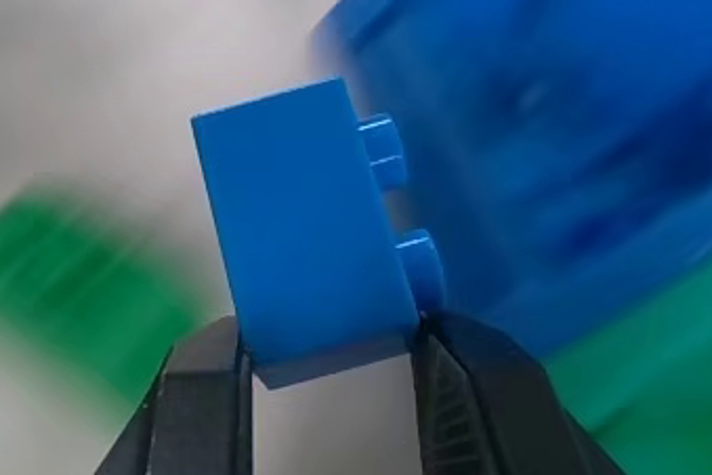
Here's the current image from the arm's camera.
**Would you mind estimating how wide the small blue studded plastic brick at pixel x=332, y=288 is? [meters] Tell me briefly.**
Approximately 0.020 metres.

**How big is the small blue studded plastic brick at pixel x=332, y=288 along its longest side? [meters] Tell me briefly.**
It comes to about 0.034 metres.

